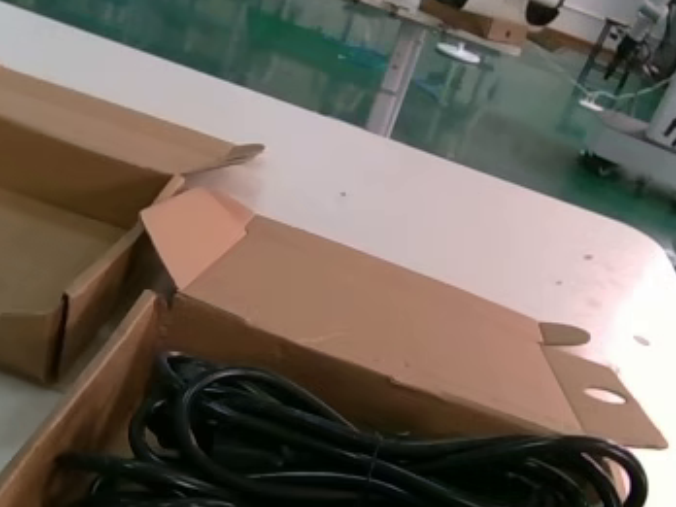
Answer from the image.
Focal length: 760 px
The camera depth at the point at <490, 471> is 33.0 cm.
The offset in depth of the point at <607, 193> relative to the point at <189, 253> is 258.4 cm.
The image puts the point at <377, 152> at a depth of 81.4 cm.
